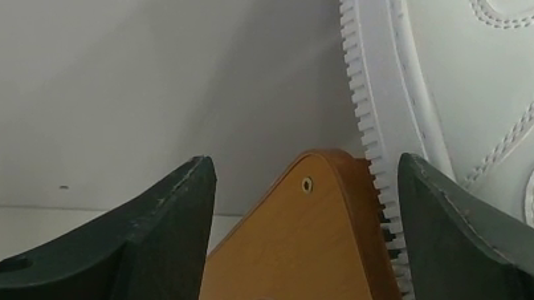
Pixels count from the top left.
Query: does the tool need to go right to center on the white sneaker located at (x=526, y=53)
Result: Yes
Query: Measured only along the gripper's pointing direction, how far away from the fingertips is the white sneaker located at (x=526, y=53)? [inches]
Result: About 0.7 in along the axis.
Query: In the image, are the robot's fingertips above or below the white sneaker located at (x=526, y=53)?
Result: In the image, the robot's fingertips are below the white sneaker located at (x=526, y=53).
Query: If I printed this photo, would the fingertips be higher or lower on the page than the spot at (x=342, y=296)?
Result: The fingertips are higher in the photo.
